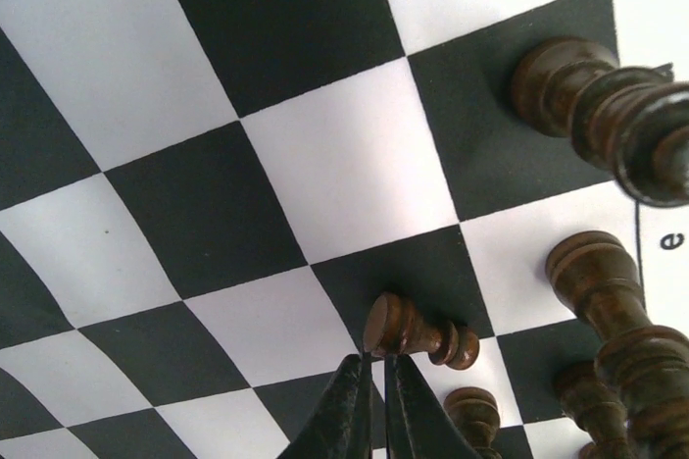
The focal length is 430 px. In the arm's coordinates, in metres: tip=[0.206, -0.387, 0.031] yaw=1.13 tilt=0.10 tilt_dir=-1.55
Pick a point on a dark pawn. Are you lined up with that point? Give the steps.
Dark pawn: pixel (421, 333)
Where the gripper would land: (381, 339)
Offset right in the image ≈ 0.010 m
Offset up in the image ≈ 0.002 m
Image right, in the arm's axes = (cos(yaw), sin(yaw)) = (cos(1.13), sin(1.13)) = (0.427, 0.904)
Image up, in the arm's axes = (-sin(yaw), cos(yaw)) = (-0.904, 0.427)
Move = offset right × image right + offset up × image up = 0.010 × (0.427, 0.904) + 0.002 × (-0.904, 0.427) = (0.002, 0.010) m
New position = tip + move = (0.206, -0.387) + (0.002, 0.010) = (0.208, -0.377) m
Length of the move = √(0.002² + 0.010²) = 0.010 m
Lined up (within 0.02 m)? 0.010 < 0.02, so yes
